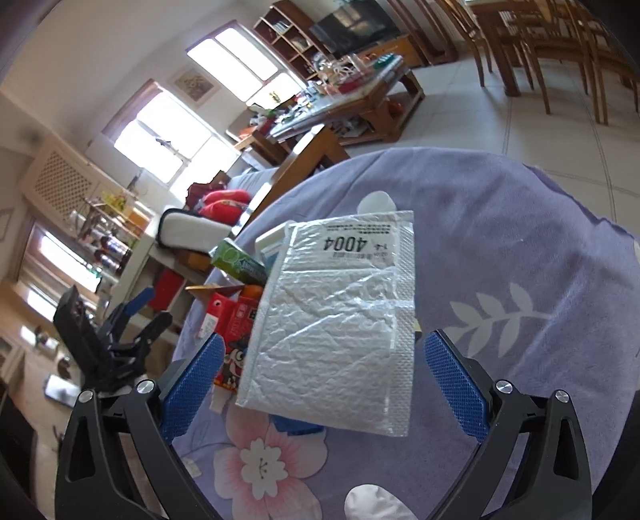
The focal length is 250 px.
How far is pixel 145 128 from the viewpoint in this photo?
7.727 feet

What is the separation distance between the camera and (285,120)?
7.226 feet

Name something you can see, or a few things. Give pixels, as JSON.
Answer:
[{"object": "desk", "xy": [539, 239]}]

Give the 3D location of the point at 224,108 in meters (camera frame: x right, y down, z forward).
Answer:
(-1.432, -2.375, 2.923)

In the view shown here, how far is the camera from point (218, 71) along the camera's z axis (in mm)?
2677

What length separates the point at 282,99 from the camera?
3331mm

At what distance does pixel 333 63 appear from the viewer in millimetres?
1754

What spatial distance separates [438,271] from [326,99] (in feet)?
7.090

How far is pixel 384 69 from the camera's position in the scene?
140.5cm

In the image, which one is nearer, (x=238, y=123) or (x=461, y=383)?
(x=461, y=383)

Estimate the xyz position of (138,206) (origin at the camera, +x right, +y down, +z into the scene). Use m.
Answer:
(-1.589, -0.539, 1.683)

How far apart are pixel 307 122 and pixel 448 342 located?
7.188 feet

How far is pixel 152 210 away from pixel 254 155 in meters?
1.585

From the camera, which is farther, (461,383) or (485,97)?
(485,97)

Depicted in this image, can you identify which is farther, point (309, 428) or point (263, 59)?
point (263, 59)

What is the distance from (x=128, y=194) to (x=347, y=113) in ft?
6.446

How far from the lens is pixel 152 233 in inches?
38.33

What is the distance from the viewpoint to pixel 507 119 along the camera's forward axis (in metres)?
1.017
